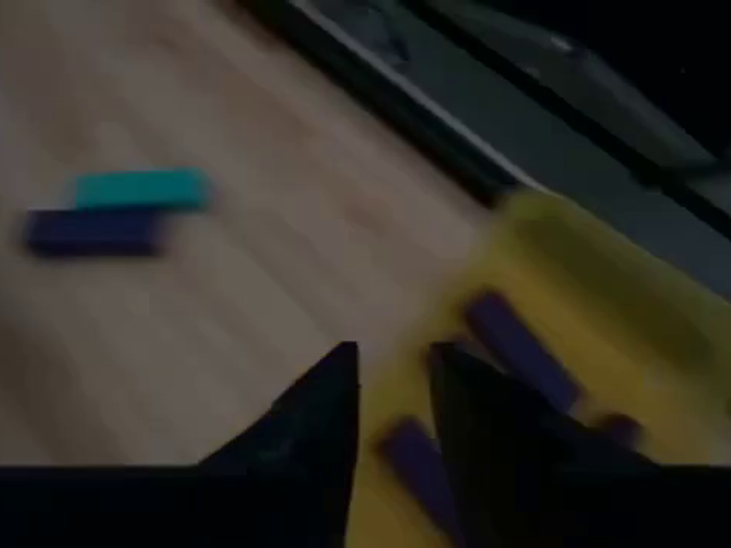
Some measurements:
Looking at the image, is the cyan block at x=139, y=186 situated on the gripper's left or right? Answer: left
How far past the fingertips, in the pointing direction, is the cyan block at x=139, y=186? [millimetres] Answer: around 198 millimetres
